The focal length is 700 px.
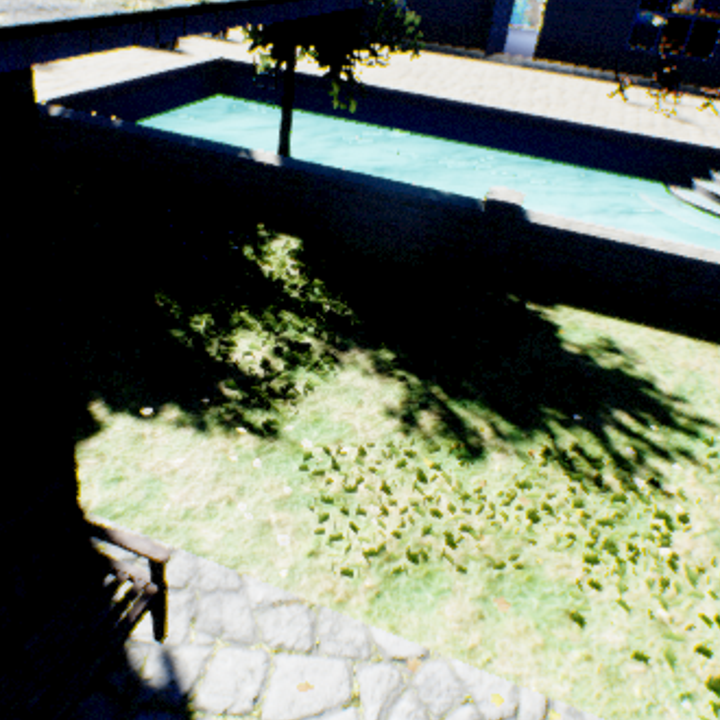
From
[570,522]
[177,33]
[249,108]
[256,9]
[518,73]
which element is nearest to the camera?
[177,33]

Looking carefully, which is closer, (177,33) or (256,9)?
(177,33)

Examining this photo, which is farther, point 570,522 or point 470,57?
point 470,57

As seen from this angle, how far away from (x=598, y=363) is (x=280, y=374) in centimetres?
342

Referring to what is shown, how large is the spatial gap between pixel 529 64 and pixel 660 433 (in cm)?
2187

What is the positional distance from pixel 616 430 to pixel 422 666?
10.7 ft

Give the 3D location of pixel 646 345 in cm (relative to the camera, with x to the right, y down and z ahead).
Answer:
(319, -16, 802)

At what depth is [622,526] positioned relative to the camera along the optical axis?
5469mm

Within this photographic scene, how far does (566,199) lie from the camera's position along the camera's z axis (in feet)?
58.8

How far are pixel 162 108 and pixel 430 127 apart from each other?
23.2 ft

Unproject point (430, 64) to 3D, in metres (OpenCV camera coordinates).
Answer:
(2.25, -9.65, 22.77)

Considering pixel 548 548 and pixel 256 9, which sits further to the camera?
pixel 548 548

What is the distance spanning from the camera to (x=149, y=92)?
55.7 feet

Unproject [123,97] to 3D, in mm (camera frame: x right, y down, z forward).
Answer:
(-5607, -6194, 16052)

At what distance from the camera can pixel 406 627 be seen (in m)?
4.42

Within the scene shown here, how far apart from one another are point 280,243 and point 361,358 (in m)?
2.87

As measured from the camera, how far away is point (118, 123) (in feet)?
33.2

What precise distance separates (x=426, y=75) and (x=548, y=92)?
362 centimetres

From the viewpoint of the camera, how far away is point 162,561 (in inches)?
146

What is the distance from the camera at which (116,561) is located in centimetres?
391

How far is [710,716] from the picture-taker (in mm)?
4212

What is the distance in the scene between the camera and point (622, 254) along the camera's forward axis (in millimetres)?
8615

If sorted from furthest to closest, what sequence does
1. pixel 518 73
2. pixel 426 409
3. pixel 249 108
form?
pixel 518 73, pixel 249 108, pixel 426 409
